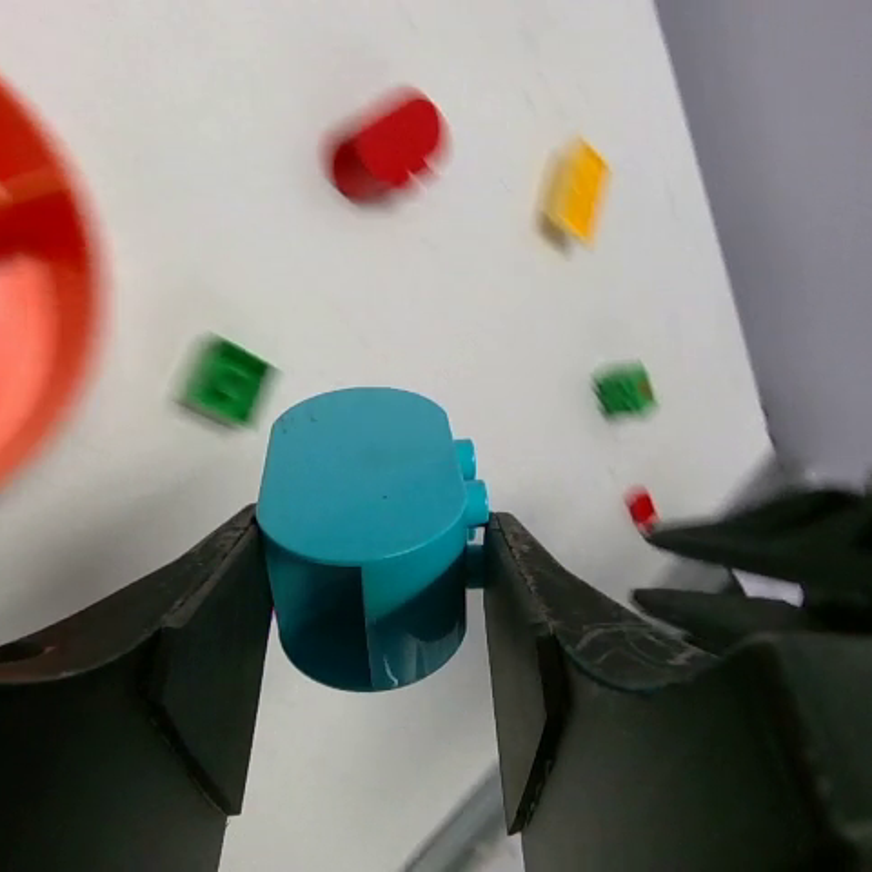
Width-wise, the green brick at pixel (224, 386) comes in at 0.034 meters.
